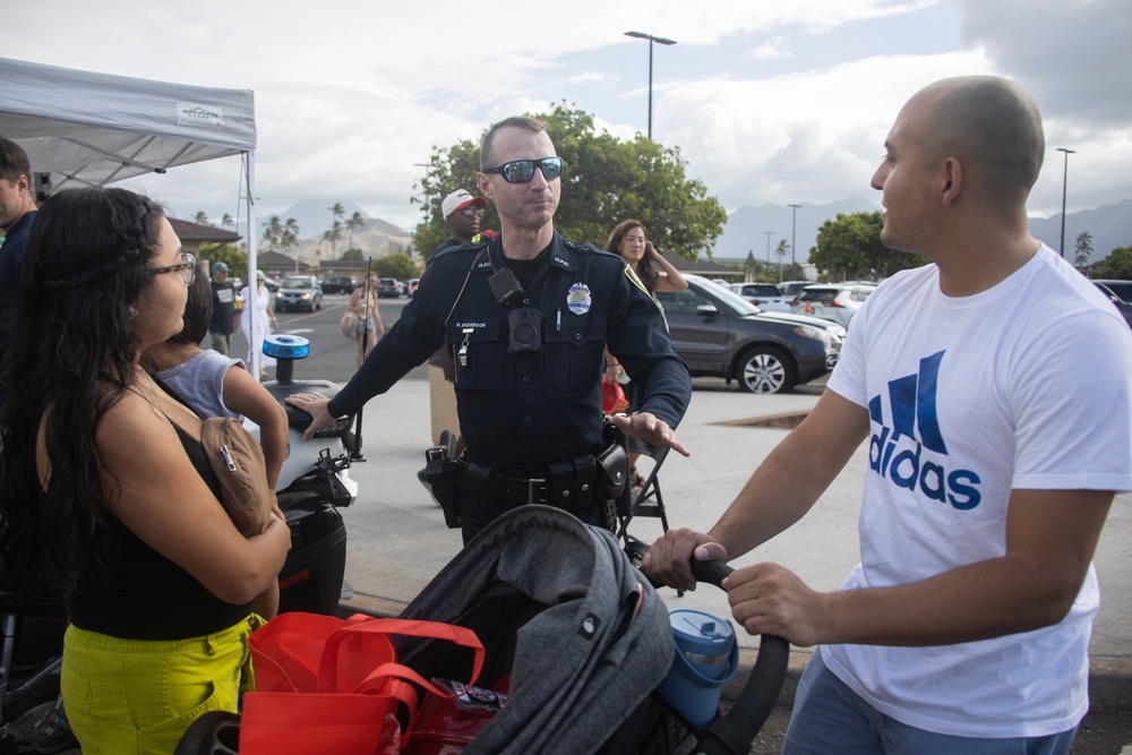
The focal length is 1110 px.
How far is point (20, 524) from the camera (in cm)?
150.8
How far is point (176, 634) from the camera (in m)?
1.549
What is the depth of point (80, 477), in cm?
141.7
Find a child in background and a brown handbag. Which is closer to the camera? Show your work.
Child in background: at (222, 394), depth ≈ 225.6 cm
Brown handbag: at (229, 463), depth ≈ 151.1 cm
Comparison: 151.1 < 225.6
Answer: brown handbag
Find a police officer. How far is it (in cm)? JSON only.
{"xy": [529, 344], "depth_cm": 211.7}
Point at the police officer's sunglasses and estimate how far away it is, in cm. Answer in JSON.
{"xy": [528, 170], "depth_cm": 217.4}
